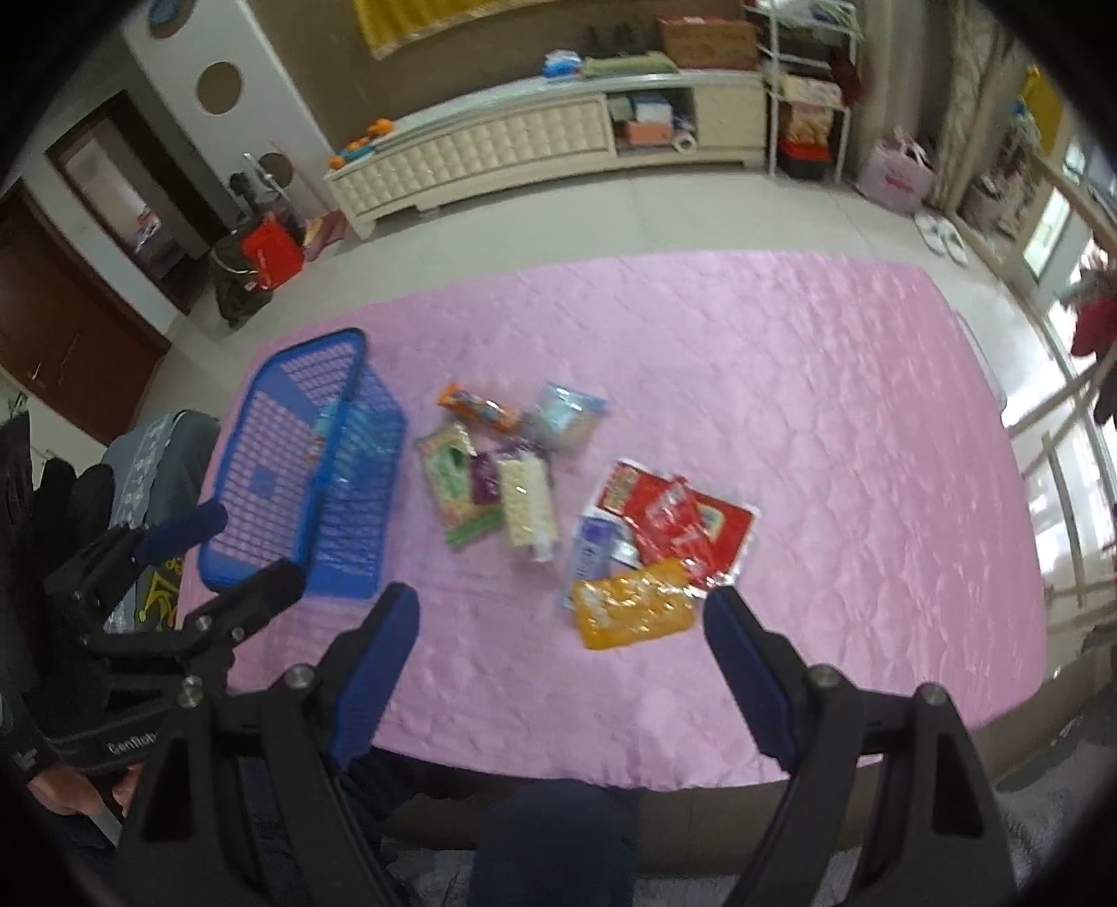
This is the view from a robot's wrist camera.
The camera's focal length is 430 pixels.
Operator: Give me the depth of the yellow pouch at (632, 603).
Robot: 32 centimetres
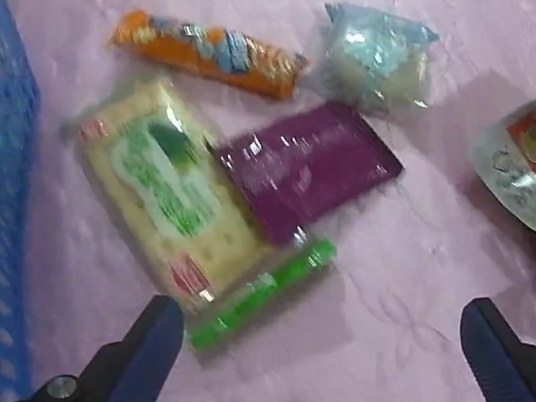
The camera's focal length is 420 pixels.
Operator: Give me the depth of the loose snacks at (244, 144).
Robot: 19 centimetres
